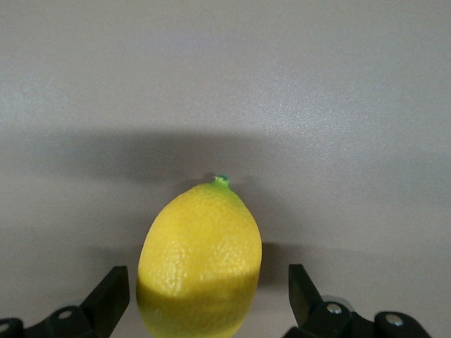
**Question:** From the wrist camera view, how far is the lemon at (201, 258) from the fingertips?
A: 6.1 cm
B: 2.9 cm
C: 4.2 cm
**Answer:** C

